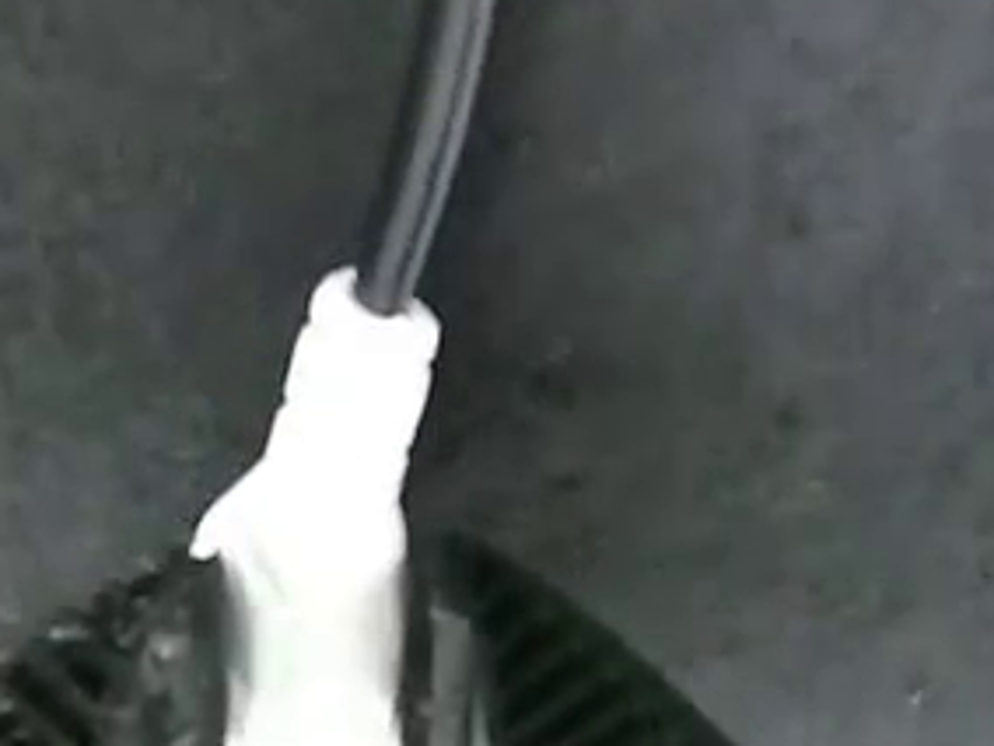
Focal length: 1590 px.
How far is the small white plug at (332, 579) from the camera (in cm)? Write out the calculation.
Real size ≈ 1.4 cm
Edge pixels: (226, 570), (404, 586)
Size in the image = sqrt((404 - 226)^2 + (586 - 570)^2) = 179 px
Depth = focal length * real size / size in the image = 1590 * 1.4 / 179 = 12.4 cm
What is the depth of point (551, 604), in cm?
12.1
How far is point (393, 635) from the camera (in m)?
0.124
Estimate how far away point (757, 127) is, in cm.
10.6
